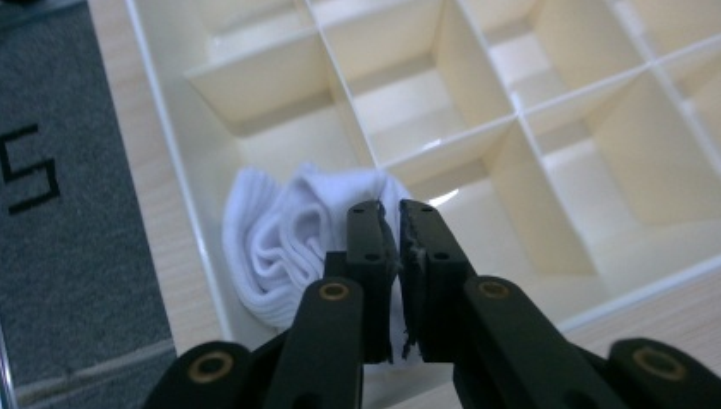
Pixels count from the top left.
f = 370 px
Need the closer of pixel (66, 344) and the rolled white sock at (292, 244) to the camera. The rolled white sock at (292, 244)
